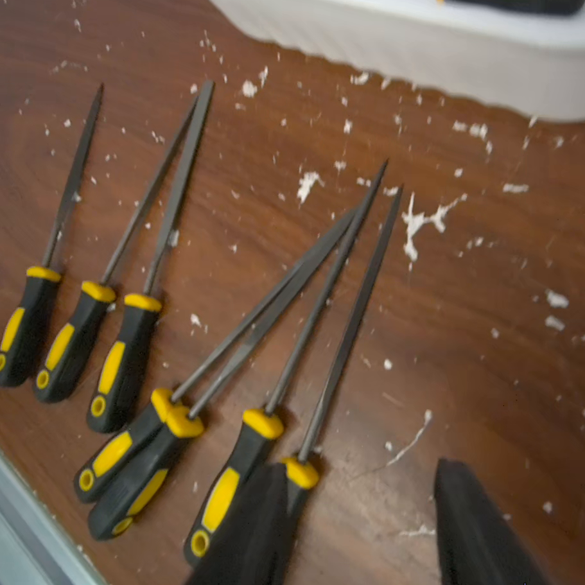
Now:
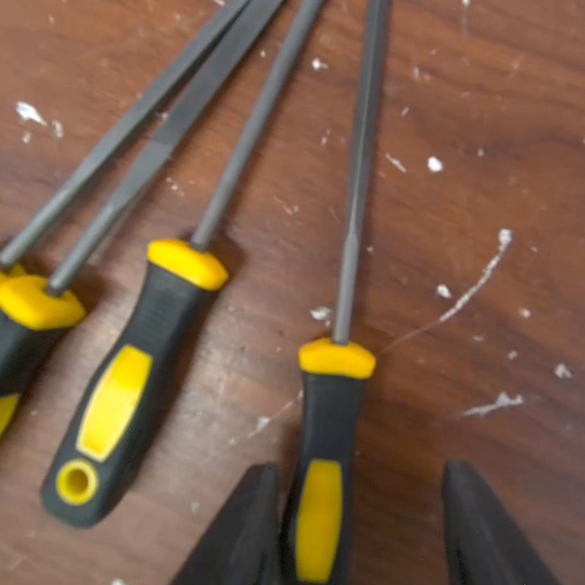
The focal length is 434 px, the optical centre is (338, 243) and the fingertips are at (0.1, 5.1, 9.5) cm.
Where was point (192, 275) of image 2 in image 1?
[262, 431]
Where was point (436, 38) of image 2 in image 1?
[392, 289]
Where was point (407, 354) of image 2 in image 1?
[366, 486]
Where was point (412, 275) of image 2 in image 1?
[372, 433]
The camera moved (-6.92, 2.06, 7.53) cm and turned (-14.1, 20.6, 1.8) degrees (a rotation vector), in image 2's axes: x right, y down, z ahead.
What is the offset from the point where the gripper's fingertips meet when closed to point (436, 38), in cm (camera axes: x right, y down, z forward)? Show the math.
Match in image 1: (392, 289)
Lens distortion: small
With the camera's turn undone = (392, 289) rotated by (14.1, -20.6, -1.8) degrees = (233, 181)
Disparity in x = 233 − 436 = -203 px
Pixels from centre = 233 − 338 = -105 px
Depth = (focal length × move right − pixels from centre × move ahead) ÷ disparity = (434 × (-6.92) − (-105) × 7.53) ÷ (-203) = (-3003.28 − (-790.65)) ÷ (-203) = -2212.63 ÷ (-203) = 10.9 cm
Right of the camera ≈ 2.4 cm
Down from the camera ≈ -4.8 cm
Offset = (right, down, depth) − fingertips = (2.4, -4.8, 10.9) − (0.1, 5.1, 9.5) = (2.3, -9.9, 1.4) cm
Is that point where the fingertips would close? no
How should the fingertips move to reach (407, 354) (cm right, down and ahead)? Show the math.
Match in image 1: (366, 486)
Lens distortion: small
With the camera's turn undone = (366, 486) rotated by (14.1, -20.6, -1.8) degrees = (216, 367)
Disparity in x = 216 − 407 = -191 px
Pixels from centre = 216 − 338 = -122 px
Depth = (focal length × move right − pixels from centre × move ahead) ÷ disparity = (434 × (-6.92) − (-122) × 7.53) ÷ (-191) = (-3003.28 − (-918.66)) ÷ (-191) = -2084.62 ÷ (-191) = 10.9 cm
Right of the camera ≈ 1.7 cm
Down from the camera ≈ 2.6 cm
Offset = (right, down, depth) − fingertips = (1.7, 2.6, 10.9) − (0.1, 5.1, 9.5) = (1.6, -2.5, 1.4) cm
Is that point where the fingertips would close? no
